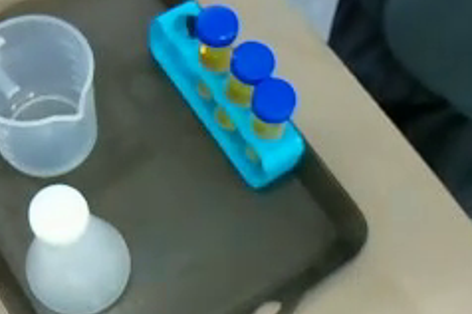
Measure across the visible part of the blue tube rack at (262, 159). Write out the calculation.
Physical span ≈ 17.3 cm
Opposite edges: (165, 13), (285, 174)
Apparent span = √((285 - 165)² + (174 - 13)²) = 201 px
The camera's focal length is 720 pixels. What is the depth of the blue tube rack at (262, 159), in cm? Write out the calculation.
Depth = focal length × physical span / apparent span = 720 × 17.3 / 201 = 62.0 cm
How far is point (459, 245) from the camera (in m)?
0.624
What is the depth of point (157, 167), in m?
0.619
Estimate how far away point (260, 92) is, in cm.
53.2
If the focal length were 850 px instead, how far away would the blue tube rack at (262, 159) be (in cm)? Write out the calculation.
Depth = focal length × physical span / apparent span = 850 × 17.3 / 201 = 73.2 cm
